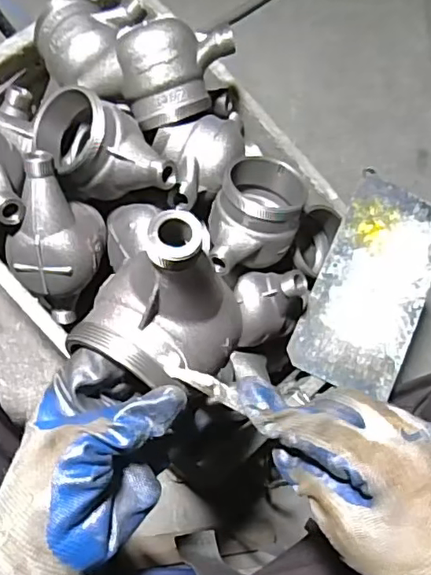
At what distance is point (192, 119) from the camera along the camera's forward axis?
0.575 m

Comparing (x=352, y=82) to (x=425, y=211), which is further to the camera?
(x=352, y=82)

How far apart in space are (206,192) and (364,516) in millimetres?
390

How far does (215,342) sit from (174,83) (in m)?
0.322

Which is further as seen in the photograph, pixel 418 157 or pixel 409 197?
pixel 418 157

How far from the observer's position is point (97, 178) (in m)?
0.536

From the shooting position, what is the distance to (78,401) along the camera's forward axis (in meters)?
0.290

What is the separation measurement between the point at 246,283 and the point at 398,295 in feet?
0.588

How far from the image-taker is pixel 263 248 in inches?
21.22

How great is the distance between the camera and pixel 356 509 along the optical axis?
251 mm

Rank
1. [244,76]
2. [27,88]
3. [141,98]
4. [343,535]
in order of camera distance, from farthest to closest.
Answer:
[244,76] → [27,88] → [141,98] → [343,535]

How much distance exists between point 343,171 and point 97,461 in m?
0.792

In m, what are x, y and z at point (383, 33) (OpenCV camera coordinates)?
(0.287, -0.420, 1.054)

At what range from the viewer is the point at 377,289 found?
61.3 cm

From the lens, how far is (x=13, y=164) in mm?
525

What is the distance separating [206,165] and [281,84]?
49.1 cm

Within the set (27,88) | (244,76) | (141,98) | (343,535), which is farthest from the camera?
(244,76)

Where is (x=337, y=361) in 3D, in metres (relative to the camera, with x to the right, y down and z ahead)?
(0.127, 0.079, 0.575)

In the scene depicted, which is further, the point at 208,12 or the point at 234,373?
the point at 208,12

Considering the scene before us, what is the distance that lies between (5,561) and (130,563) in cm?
49.1

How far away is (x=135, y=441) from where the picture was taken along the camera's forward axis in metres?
0.269

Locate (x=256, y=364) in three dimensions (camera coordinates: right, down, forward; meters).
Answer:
(0.044, 0.085, 0.591)

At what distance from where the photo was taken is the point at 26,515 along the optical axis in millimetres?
257
